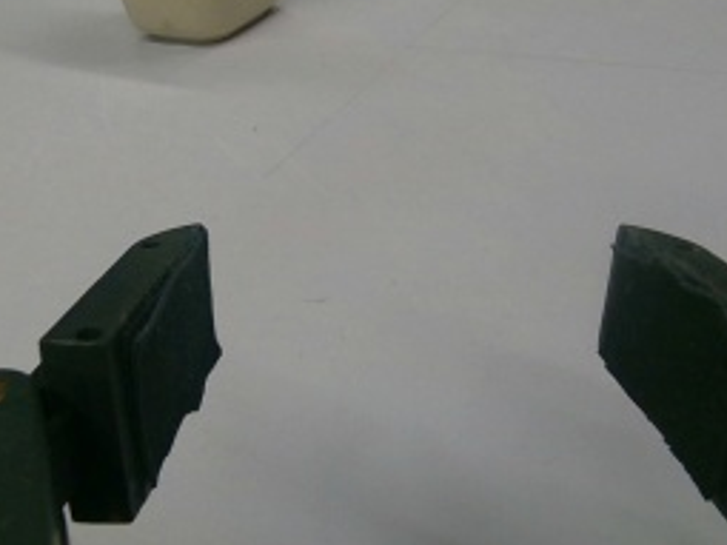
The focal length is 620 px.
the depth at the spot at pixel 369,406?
It's roughly 16.0 cm from the lens.
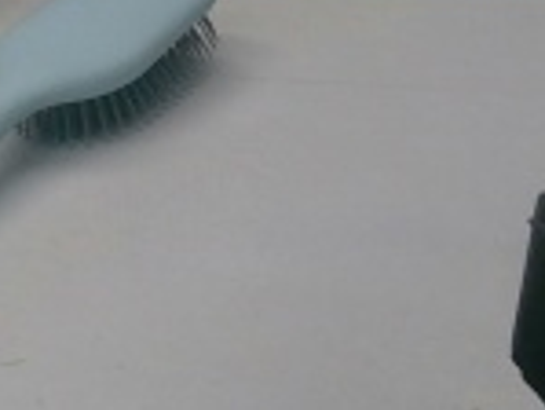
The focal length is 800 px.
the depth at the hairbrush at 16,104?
It's roughly 27.5 cm from the lens.
